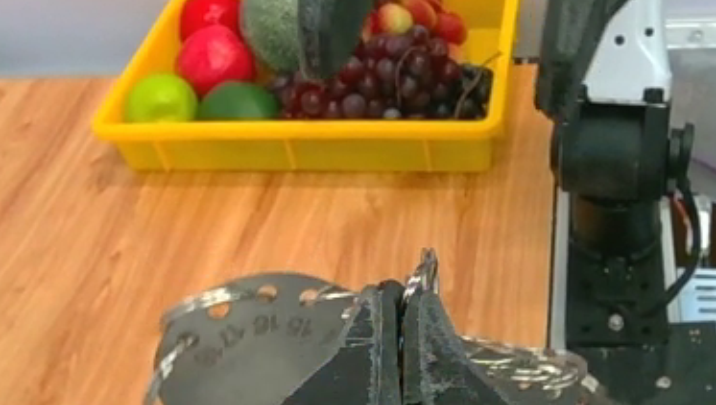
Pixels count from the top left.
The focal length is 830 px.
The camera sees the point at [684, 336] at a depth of 0.557 m.
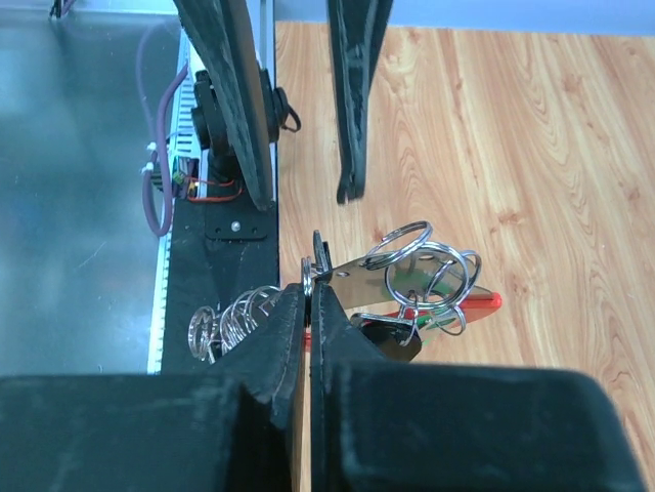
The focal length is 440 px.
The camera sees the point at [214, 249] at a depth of 0.478 m.
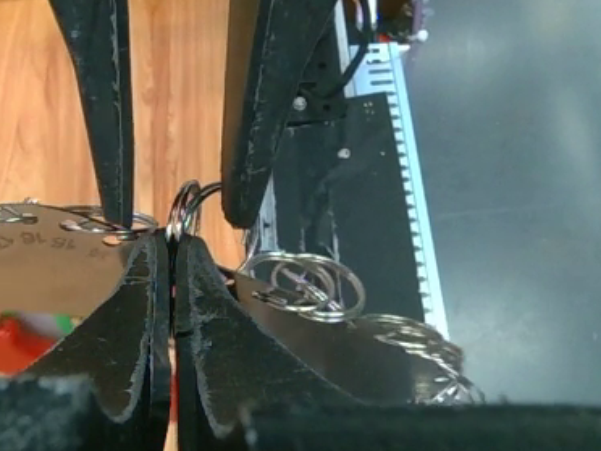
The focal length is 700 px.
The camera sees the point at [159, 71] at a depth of 0.577 m.
